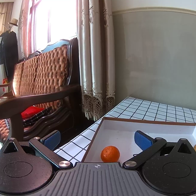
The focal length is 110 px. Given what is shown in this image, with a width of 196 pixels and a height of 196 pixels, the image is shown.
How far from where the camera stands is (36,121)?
610 millimetres

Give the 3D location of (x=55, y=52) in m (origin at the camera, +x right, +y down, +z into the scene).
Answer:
(-0.314, -0.341, 0.758)

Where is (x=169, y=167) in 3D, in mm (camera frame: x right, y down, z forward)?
(44, 41, 48)

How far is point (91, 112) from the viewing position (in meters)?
0.676

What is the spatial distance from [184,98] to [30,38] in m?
2.006

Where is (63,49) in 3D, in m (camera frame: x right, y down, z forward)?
(-0.234, -0.340, 0.705)

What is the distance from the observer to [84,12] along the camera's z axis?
1.682ft

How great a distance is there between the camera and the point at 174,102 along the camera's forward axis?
51.5 cm

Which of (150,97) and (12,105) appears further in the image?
(150,97)

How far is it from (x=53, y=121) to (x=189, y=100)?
0.787 metres

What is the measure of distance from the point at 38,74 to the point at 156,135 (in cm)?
101.4

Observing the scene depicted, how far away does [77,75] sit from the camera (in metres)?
0.703

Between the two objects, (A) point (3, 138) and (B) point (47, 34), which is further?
(B) point (47, 34)

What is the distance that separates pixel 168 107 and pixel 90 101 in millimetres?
434

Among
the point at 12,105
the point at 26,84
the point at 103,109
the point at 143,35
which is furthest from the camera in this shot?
the point at 26,84

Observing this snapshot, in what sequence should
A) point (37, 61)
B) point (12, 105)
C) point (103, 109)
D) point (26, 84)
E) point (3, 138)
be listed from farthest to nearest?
point (26, 84)
point (37, 61)
point (103, 109)
point (3, 138)
point (12, 105)

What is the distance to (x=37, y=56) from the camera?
963 mm

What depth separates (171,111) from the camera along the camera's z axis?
45.1 centimetres

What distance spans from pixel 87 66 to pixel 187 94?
0.568 metres

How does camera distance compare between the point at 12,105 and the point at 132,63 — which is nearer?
the point at 12,105

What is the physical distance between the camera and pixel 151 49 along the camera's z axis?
1.706ft

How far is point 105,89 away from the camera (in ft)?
2.153

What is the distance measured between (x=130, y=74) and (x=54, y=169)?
63.9 cm
